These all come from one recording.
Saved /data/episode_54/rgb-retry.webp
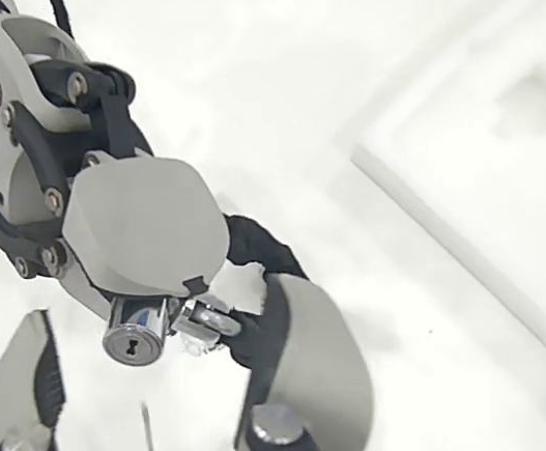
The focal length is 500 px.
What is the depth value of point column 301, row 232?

432 millimetres.

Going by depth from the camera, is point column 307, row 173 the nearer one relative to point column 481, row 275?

No.

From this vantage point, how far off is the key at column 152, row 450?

400 millimetres.

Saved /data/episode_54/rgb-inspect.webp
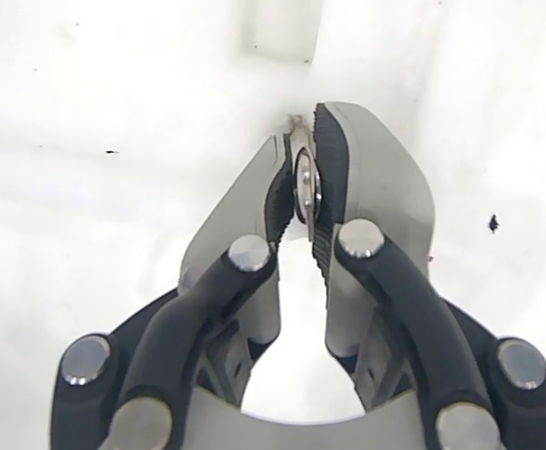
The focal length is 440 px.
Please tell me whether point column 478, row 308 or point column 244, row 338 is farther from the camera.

Point column 478, row 308.

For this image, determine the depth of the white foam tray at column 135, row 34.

129 millimetres.

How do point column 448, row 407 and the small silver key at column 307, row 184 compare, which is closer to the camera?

Point column 448, row 407.

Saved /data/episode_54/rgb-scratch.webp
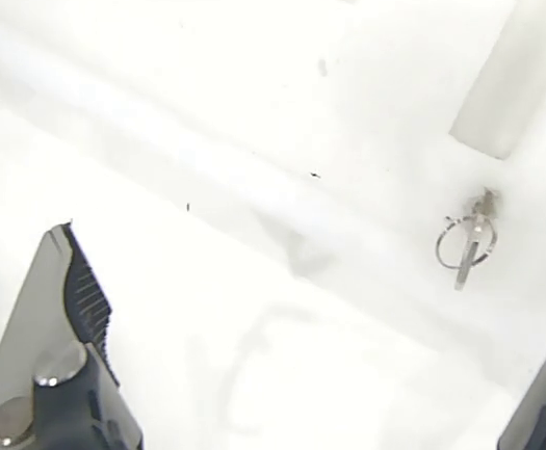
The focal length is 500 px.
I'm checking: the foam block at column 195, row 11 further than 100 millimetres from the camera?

Yes.

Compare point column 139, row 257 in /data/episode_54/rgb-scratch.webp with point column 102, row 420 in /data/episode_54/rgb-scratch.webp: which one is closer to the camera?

Point column 102, row 420 in /data/episode_54/rgb-scratch.webp.

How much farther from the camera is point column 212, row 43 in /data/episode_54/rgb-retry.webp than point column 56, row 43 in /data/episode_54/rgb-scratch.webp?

281 millimetres.

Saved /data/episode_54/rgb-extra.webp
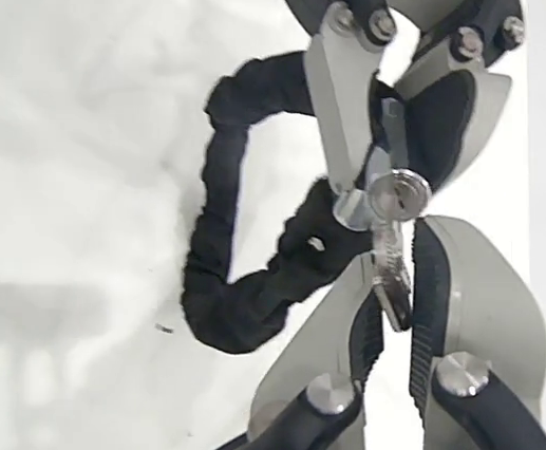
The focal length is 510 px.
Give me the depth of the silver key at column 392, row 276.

113 millimetres.

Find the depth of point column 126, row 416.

370 millimetres.

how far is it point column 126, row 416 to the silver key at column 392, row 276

310 millimetres.

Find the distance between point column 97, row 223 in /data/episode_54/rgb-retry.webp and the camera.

136 millimetres.

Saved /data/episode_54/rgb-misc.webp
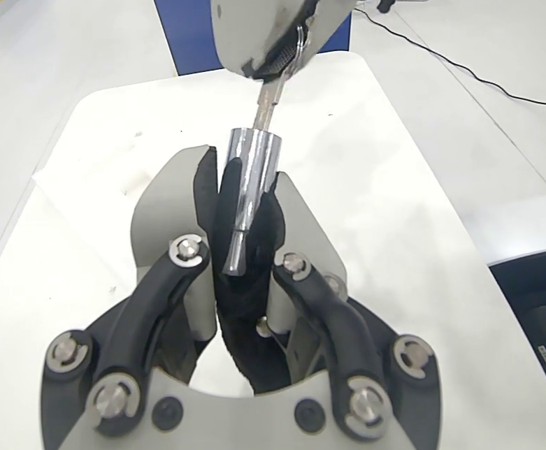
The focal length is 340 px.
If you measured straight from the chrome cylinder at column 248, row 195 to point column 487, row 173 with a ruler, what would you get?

1394 millimetres.

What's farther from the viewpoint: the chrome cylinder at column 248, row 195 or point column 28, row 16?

Point column 28, row 16.

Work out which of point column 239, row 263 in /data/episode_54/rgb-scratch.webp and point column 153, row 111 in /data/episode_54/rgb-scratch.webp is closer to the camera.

Point column 153, row 111 in /data/episode_54/rgb-scratch.webp.

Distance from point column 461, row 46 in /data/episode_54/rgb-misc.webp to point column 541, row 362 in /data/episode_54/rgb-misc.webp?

1693 millimetres.

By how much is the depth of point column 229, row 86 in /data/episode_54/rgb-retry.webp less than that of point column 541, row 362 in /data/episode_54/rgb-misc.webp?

188 millimetres.

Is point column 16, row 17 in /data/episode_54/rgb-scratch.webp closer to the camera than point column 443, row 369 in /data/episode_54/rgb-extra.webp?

No.

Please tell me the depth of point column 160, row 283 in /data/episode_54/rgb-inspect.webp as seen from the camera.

224 millimetres.

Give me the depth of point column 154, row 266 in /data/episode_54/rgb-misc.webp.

85 millimetres.

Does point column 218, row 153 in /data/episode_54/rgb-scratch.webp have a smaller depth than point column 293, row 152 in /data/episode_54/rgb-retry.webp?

Yes.

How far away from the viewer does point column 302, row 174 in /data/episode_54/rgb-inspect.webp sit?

111 millimetres.

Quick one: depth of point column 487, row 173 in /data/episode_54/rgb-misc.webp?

1247 millimetres.

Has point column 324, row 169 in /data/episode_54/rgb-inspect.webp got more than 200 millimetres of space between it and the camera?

No.

